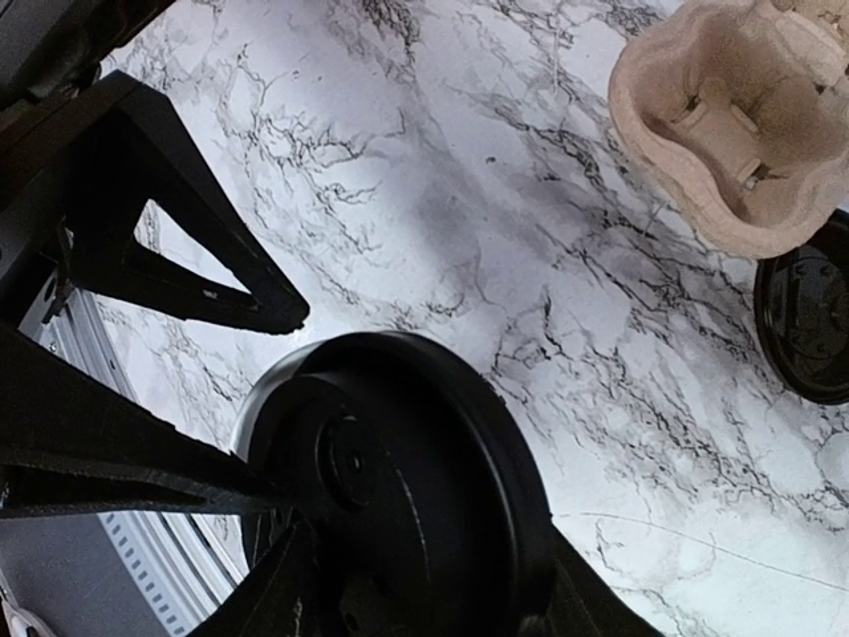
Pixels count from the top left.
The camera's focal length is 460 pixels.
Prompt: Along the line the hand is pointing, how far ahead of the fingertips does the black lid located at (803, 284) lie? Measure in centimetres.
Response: 9.1 cm.

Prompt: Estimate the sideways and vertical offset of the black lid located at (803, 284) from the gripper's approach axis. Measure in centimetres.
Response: Right 18.5 cm; up 2.9 cm.

